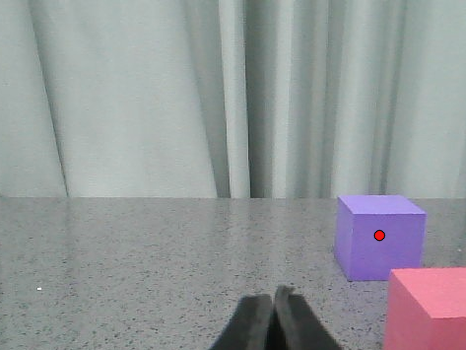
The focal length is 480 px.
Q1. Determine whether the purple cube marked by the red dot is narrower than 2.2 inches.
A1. No.

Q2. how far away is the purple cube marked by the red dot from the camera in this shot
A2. Roughly 15.7 inches.

